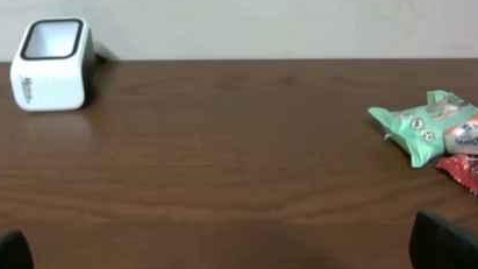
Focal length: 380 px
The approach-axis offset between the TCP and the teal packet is 27.3 cm.
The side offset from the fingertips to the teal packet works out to 20.8 cm right.
